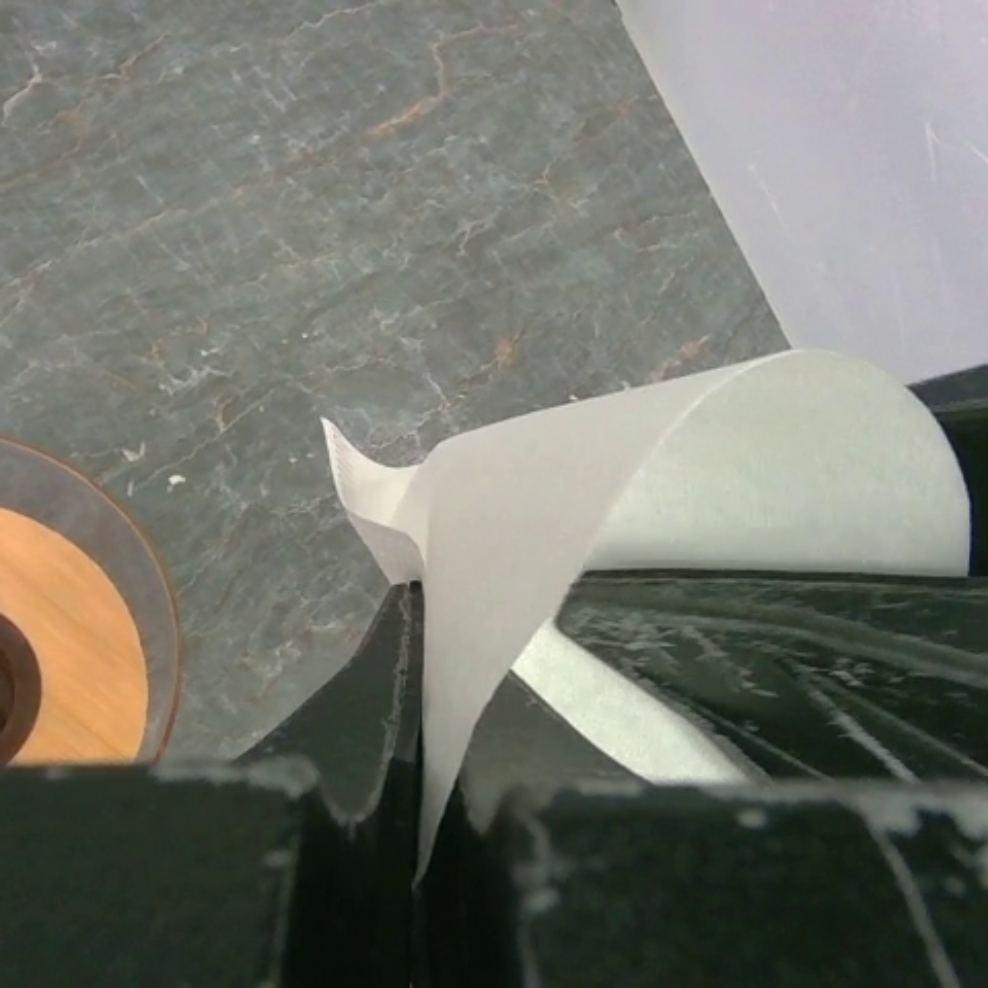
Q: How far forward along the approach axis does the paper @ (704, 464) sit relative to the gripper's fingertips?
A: 0.2 in
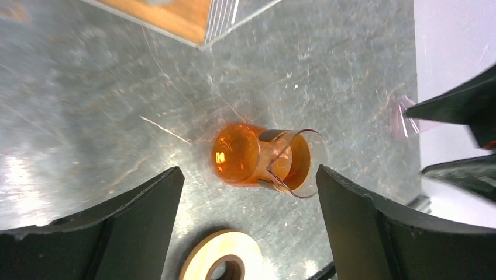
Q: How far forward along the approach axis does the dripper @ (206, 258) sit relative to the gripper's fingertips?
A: 0.2 in
